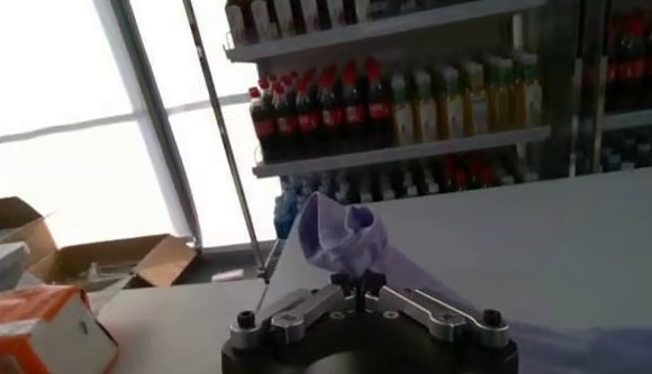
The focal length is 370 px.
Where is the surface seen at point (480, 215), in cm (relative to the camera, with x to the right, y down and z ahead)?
(21.8, 4.0, 51.6)

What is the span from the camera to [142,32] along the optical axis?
1.689m

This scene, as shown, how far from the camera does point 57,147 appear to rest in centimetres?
195.3

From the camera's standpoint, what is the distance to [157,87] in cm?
177.2

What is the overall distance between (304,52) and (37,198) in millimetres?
1799

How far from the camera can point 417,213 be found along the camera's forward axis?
55.3cm

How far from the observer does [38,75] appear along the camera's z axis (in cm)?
181.5

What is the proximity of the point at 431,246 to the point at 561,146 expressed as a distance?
76.4cm

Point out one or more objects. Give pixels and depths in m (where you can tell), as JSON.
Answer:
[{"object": "pinched fabric", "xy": [345, 235]}, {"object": "orange box", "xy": [36, 325], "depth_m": 0.307}]

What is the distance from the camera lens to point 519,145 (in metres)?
1.258

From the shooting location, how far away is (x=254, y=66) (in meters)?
1.527

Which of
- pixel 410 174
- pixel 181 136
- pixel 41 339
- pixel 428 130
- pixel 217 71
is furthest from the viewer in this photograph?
pixel 181 136

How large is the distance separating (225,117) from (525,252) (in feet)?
4.858

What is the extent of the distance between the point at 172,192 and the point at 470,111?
1.531 m

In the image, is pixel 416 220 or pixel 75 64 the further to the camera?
pixel 75 64

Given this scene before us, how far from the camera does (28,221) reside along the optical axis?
2.028 meters

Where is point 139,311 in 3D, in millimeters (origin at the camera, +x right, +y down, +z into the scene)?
(-226, 151, 452)

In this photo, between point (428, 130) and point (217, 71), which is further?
point (217, 71)
